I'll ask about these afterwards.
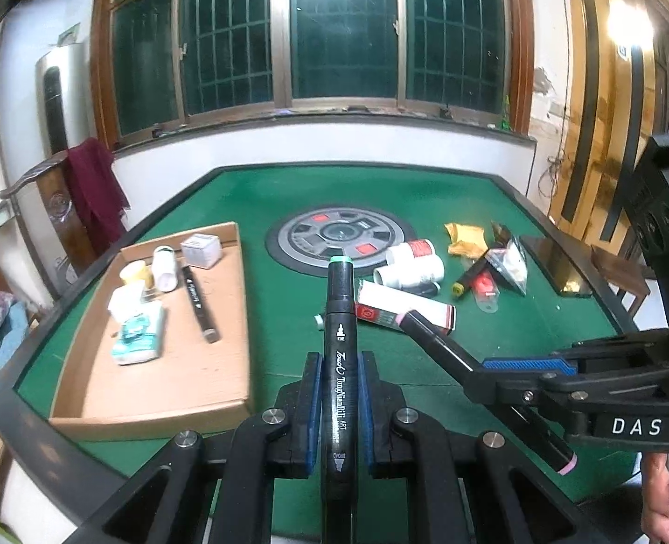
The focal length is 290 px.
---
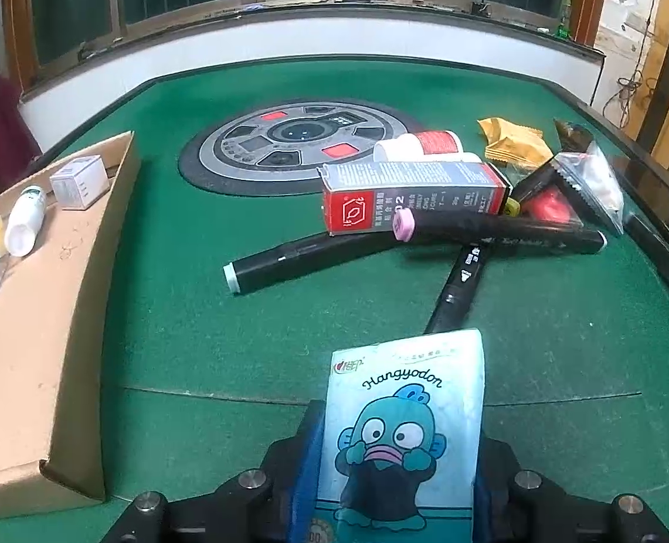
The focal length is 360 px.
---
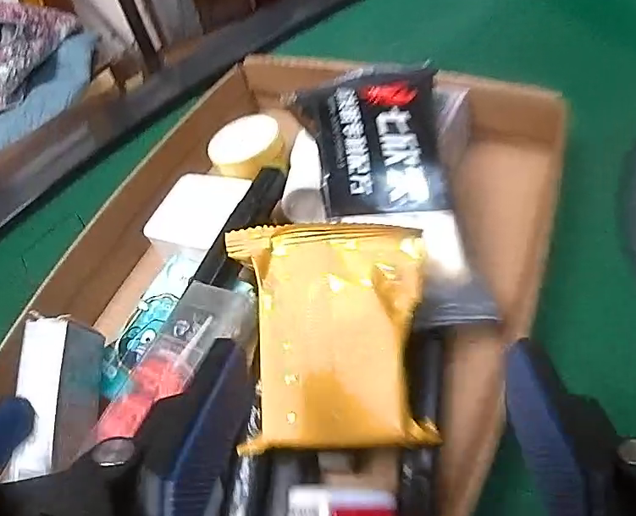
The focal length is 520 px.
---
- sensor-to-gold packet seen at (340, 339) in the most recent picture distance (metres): 0.159
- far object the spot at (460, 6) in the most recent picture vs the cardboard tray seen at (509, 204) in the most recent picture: spot at (460, 6) in the most recent picture
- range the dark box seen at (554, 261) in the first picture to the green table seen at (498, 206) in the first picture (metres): 0.238
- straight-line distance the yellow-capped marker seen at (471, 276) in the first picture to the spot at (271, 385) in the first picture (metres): 0.239
